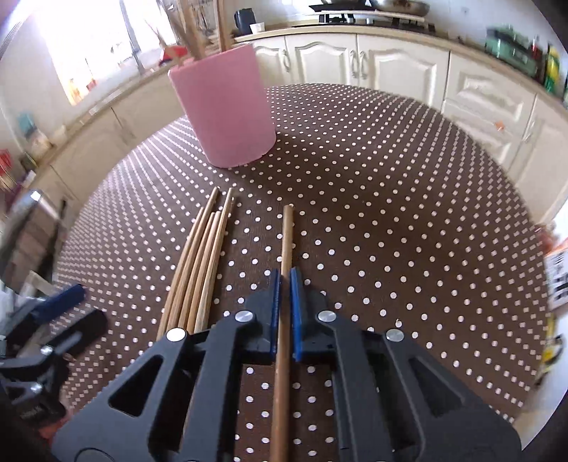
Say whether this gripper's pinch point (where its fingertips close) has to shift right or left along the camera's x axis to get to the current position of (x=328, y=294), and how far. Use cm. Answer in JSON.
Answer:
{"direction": "right", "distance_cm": 2.4}

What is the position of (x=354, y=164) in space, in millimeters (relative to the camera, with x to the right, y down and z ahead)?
(60, -48, 181)

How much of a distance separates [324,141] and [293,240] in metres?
0.117

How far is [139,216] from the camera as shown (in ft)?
0.634

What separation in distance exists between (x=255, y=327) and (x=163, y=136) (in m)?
0.352

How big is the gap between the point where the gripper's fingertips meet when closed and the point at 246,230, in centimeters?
5.0

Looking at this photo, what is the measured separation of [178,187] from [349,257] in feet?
0.585

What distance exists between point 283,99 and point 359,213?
0.234 m

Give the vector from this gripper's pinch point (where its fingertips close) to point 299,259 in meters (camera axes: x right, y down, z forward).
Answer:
(0.008, -0.011, 0.007)

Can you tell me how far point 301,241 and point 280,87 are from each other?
315 mm

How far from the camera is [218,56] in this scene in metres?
0.126

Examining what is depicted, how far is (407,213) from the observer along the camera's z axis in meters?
0.141

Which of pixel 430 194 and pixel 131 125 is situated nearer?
pixel 430 194

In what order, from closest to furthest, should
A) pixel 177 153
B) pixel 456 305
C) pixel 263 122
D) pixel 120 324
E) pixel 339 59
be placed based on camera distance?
1. pixel 456 305
2. pixel 120 324
3. pixel 263 122
4. pixel 177 153
5. pixel 339 59

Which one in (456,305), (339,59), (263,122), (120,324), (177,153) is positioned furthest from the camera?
(339,59)

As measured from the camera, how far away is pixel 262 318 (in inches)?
3.26

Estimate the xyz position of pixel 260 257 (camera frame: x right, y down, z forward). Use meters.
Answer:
(-0.016, 0.025, 0.142)

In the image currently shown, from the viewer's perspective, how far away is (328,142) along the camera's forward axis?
20.7cm

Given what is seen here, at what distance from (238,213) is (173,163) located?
141 millimetres

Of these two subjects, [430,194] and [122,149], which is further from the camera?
[122,149]

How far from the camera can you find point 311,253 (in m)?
0.137

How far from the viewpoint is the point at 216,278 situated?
0.138m

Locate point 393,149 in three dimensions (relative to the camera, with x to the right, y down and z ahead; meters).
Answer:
(0.105, -0.067, 0.186)

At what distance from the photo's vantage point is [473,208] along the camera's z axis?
130 millimetres

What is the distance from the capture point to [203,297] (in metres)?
0.125

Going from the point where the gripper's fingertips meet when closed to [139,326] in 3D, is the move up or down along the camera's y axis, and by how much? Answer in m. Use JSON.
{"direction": "down", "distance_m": 0.042}

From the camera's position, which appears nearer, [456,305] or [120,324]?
[456,305]
